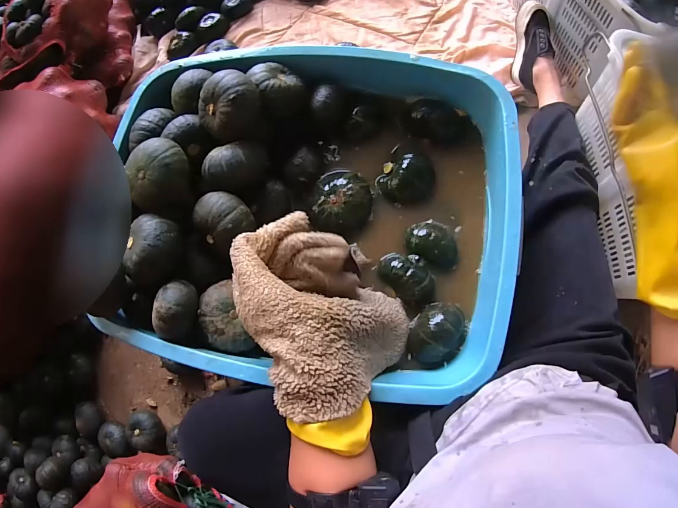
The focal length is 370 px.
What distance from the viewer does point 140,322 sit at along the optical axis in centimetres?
49.3

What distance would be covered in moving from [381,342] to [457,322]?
0.10 m

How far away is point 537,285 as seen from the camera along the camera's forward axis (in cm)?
46.5

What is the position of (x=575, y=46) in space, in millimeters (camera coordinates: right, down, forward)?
(517, -478, 610)

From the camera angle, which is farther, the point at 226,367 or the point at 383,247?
the point at 383,247

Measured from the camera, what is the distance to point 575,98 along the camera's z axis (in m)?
0.70

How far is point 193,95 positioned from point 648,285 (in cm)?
61.5

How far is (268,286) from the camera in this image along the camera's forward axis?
0.34 meters

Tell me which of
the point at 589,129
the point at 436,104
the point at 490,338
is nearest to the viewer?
the point at 490,338

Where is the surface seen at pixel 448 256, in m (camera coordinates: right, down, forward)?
(0.150, 0.002, 0.498)

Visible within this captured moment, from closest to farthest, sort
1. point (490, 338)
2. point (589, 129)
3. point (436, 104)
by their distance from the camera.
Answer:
point (490, 338)
point (436, 104)
point (589, 129)

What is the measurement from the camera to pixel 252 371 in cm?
41.9

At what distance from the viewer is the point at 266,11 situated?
2.892 ft

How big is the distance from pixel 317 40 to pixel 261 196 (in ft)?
1.86

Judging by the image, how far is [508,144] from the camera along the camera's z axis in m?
0.43

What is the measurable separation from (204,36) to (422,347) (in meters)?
0.96

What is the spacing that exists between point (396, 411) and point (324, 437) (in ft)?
0.45

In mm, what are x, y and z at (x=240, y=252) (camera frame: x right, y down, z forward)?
(-99, -2, 365)

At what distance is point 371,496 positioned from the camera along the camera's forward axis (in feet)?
0.87

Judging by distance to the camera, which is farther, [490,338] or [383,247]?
[383,247]

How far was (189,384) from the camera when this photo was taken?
0.75 m

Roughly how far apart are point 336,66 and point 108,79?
0.72 m
